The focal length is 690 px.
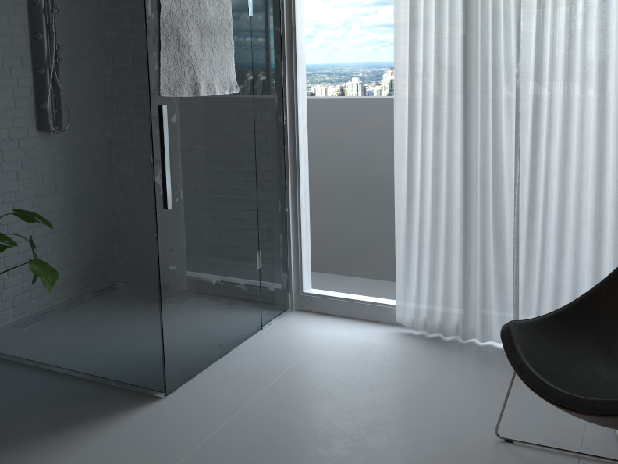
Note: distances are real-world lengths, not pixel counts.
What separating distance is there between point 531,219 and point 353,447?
138 centimetres

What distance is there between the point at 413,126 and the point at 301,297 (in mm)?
1245

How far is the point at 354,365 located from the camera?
3.37m

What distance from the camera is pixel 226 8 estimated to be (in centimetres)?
321

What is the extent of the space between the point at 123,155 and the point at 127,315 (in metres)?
0.72

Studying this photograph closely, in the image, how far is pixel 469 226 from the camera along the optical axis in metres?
3.46

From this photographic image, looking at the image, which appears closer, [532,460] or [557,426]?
[532,460]

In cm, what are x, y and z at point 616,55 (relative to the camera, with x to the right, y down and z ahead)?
(137, -78, 303)

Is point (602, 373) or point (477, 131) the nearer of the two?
point (602, 373)

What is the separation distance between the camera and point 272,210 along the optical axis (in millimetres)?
3817

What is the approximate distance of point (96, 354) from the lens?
3.23 metres

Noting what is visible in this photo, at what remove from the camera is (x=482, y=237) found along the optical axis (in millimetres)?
3446

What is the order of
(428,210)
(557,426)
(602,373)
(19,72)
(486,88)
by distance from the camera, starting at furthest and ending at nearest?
(428,210) → (486,88) → (19,72) → (557,426) → (602,373)

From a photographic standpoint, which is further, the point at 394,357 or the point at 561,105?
the point at 394,357

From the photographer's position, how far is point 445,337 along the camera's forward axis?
3643 mm

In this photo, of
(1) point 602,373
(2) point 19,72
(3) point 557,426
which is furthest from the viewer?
(2) point 19,72

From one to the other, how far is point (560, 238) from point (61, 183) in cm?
232

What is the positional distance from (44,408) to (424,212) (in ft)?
6.58

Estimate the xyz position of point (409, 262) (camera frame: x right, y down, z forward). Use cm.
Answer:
(52, 16, 364)

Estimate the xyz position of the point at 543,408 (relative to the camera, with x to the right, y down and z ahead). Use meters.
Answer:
(0.96, 0.71, 2.95)

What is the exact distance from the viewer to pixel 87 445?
8.94 feet

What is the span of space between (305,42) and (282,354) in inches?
66.2

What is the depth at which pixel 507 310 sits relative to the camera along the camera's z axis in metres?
3.50
